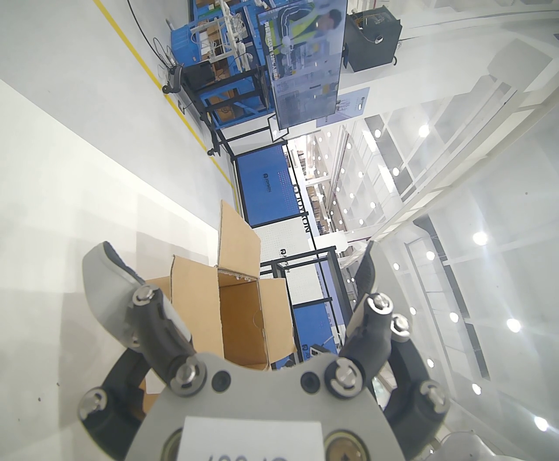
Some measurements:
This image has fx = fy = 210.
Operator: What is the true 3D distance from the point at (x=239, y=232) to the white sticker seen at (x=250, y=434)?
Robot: Roughly 39.5 centimetres
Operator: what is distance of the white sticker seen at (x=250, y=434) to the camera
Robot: Roughly 4.7 centimetres
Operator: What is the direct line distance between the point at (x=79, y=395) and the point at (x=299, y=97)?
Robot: Roughly 302.2 centimetres
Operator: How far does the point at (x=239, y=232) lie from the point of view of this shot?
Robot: Roughly 43.5 centimetres
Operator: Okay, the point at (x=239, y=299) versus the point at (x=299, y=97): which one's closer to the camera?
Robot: The point at (x=239, y=299)
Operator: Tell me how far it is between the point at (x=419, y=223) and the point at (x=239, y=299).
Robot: Roughly 587.5 centimetres
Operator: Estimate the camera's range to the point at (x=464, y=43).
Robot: Roughly 276.5 centimetres
